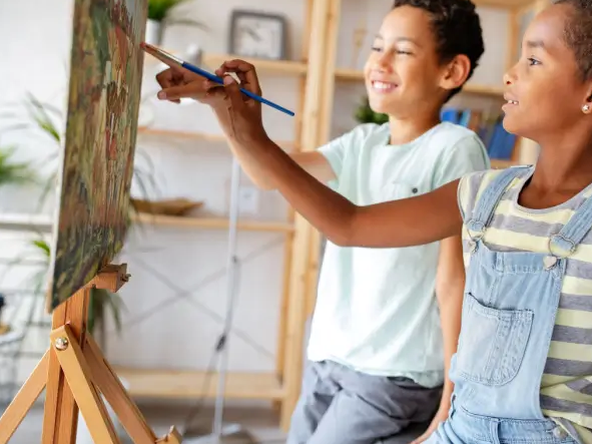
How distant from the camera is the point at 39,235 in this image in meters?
2.99

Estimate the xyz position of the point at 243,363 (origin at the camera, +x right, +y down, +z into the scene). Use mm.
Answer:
(-235, 638, 3382)

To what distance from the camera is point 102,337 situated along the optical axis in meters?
2.90

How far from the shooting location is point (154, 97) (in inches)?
127

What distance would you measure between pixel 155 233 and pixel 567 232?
2428 mm

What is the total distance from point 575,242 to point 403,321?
0.50m

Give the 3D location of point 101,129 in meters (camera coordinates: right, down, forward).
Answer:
(-0.28, -0.14, 1.10)

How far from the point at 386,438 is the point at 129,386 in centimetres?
169

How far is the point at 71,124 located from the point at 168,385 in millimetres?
2249

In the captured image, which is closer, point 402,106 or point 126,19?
point 126,19

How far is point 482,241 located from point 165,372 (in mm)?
2301

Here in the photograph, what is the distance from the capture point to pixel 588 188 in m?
1.09

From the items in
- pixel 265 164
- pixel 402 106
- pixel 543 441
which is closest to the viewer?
pixel 543 441

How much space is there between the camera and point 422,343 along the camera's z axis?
1461mm

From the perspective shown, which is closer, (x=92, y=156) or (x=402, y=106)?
(x=92, y=156)

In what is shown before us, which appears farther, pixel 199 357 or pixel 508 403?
pixel 199 357

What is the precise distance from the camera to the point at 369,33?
11.1 ft

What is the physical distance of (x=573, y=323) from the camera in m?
1.03

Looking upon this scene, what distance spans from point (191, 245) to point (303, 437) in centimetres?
183

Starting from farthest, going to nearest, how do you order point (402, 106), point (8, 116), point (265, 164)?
point (8, 116) > point (402, 106) > point (265, 164)

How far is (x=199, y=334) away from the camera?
333 centimetres

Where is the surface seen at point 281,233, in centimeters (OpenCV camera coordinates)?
(-6, 5, 336)

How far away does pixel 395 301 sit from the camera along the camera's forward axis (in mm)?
1481
